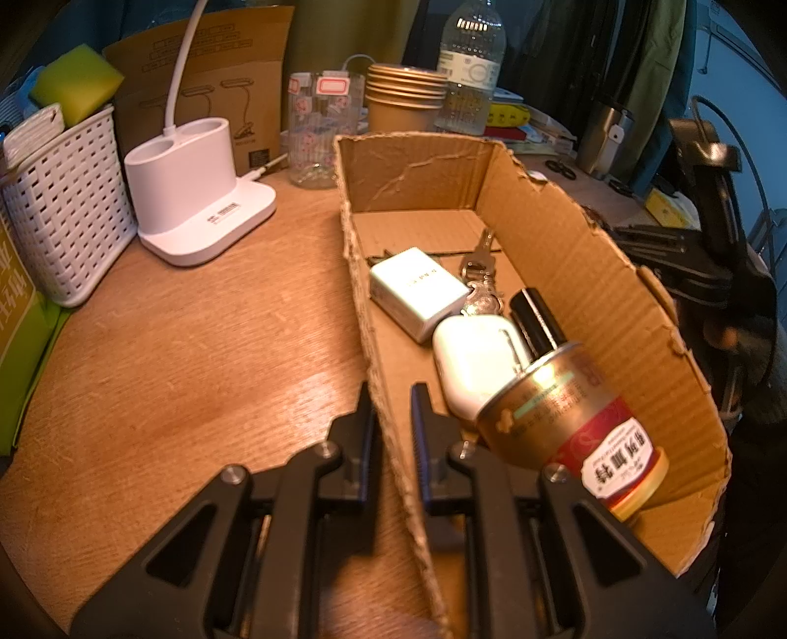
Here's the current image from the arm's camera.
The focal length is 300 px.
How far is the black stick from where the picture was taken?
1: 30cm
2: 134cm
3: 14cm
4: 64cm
3
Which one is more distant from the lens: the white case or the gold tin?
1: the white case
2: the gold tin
1
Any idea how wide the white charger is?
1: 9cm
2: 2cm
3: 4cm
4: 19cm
3
